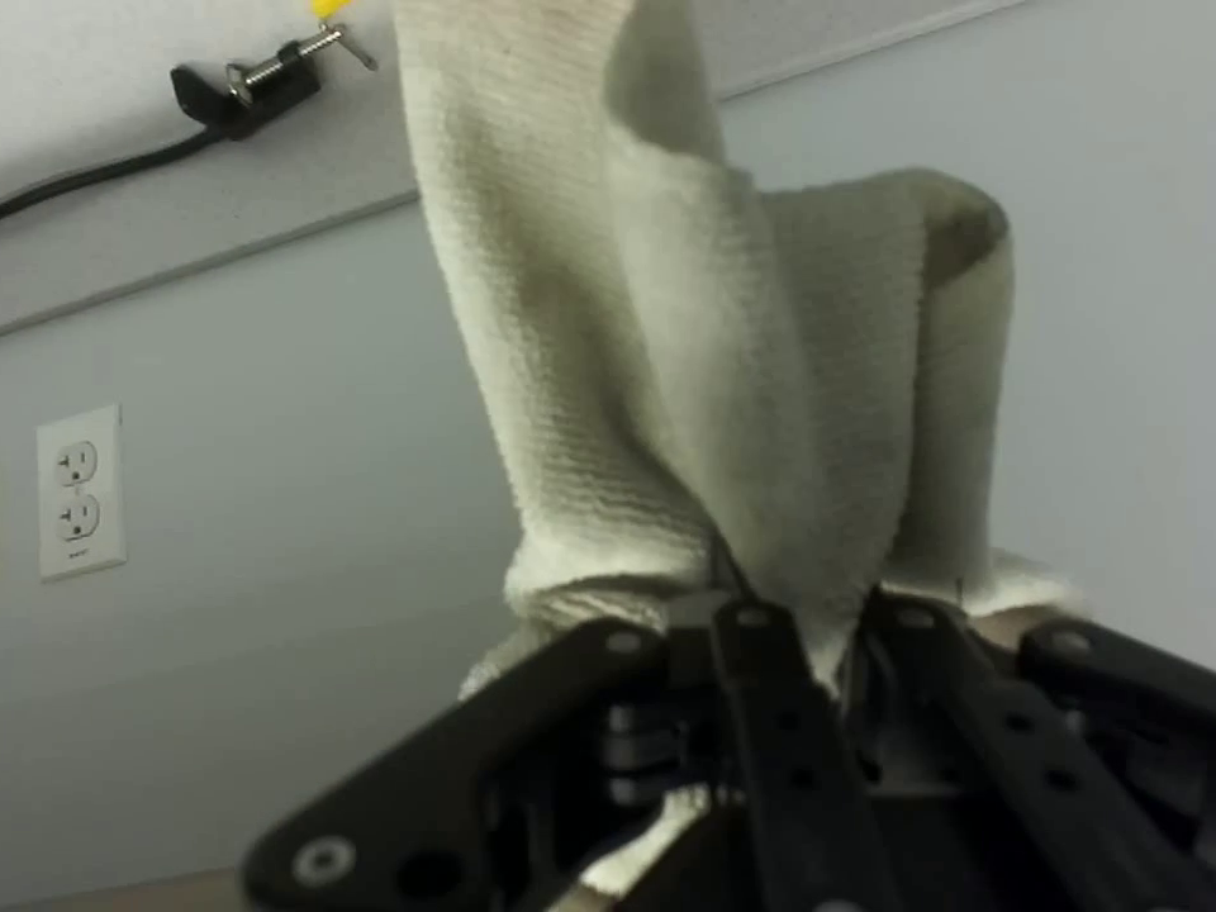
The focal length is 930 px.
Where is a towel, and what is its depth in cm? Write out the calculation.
Location: (736, 340)
Edge pixels: (468, 356), (1010, 299)
Span in the image = sqrt((1010 - 468)^2 + (356 - 299)^2) = 545 px
Actual span ≈ 8.7 cm
Distance = focal length * actual span / span in the image = 930 * 8.7 / 545 = 14.8 cm
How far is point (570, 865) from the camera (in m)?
0.11
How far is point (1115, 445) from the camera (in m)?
0.44
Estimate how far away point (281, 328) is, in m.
0.61
